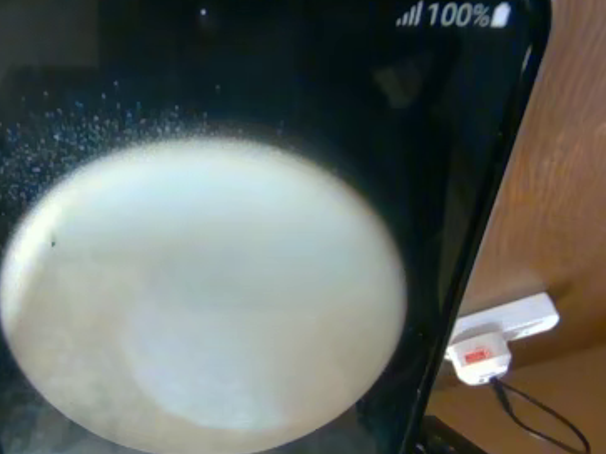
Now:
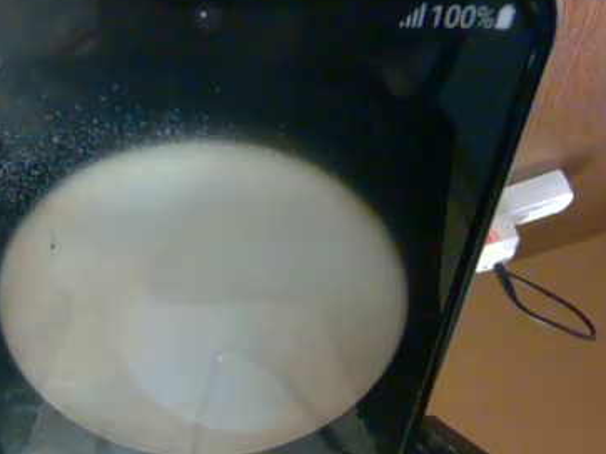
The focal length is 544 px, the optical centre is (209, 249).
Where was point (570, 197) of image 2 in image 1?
[556, 318]
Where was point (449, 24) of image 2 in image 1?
on the gripper
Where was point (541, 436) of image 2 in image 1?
out of view
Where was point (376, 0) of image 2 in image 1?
on the gripper
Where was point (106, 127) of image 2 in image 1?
moved
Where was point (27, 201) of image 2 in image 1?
moved
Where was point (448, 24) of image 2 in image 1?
on the gripper
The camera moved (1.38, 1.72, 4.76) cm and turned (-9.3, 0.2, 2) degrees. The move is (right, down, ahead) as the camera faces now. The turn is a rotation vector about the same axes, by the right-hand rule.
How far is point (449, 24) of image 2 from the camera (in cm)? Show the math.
Match in image 1: it moves with the camera, so can't triangulate
Depth by eye: about 5.9 cm
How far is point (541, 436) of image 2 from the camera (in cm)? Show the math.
Match in image 1: out of view, so can't triangulate
Depth by eye: about 76.3 cm
